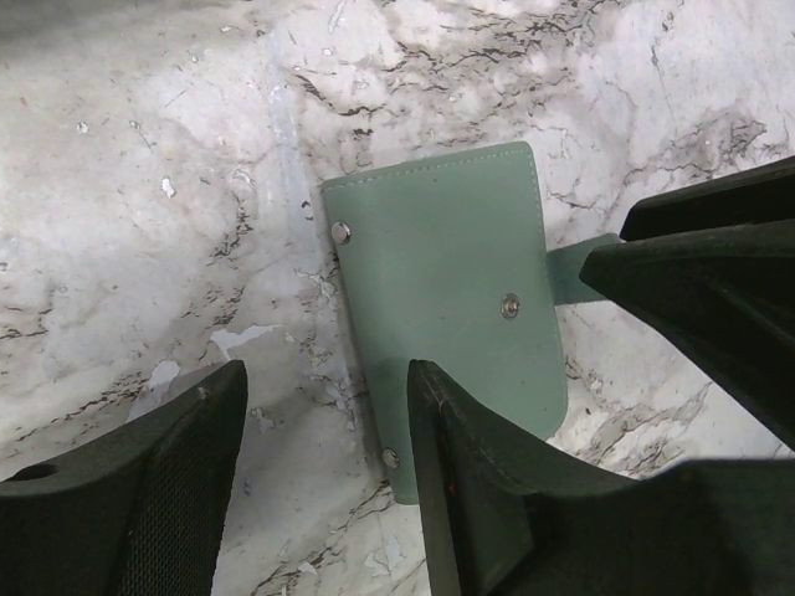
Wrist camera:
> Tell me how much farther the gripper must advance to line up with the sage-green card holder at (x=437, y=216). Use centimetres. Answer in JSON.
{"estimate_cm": 4.5}
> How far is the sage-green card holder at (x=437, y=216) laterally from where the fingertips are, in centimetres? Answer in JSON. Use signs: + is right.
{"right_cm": 3.4}
